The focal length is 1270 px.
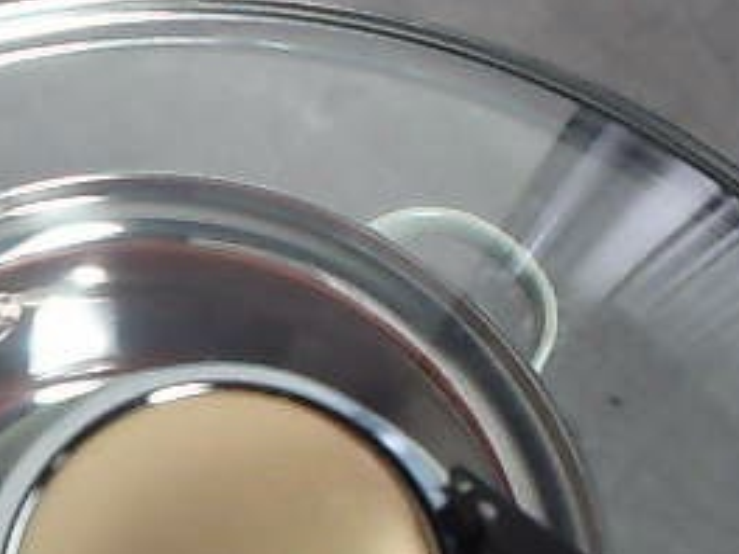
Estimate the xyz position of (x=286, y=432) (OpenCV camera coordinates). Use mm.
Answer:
(-7, 14, 111)

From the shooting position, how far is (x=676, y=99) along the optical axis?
2.050 feet

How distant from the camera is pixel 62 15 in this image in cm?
20.8

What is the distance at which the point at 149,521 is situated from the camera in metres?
0.105

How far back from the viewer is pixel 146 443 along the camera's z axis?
0.357 ft

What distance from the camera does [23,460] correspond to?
0.356 ft

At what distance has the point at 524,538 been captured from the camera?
0.115 metres

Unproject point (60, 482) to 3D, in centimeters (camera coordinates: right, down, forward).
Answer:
(-2.6, 1.8, 10.6)

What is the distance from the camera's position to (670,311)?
0.715ft

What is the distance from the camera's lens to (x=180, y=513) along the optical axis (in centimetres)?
10.6

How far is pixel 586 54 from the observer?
633 mm

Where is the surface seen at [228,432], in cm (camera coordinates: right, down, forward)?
(-1.2, 1.4, 11.0)
